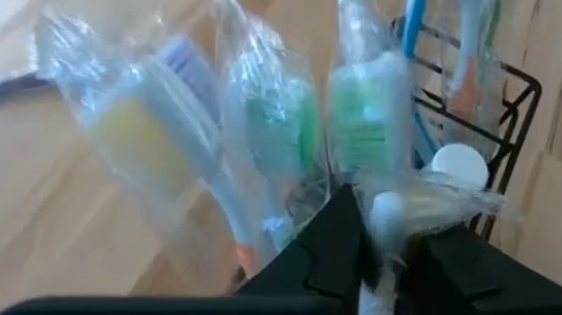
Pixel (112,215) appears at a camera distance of 10.1 in.
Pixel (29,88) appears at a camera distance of 11.3 in.
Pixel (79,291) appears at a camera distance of 9.5 in.
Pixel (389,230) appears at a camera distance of 3.1 in.
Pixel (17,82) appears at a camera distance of 11.4 in.
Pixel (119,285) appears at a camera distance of 9.5 in.
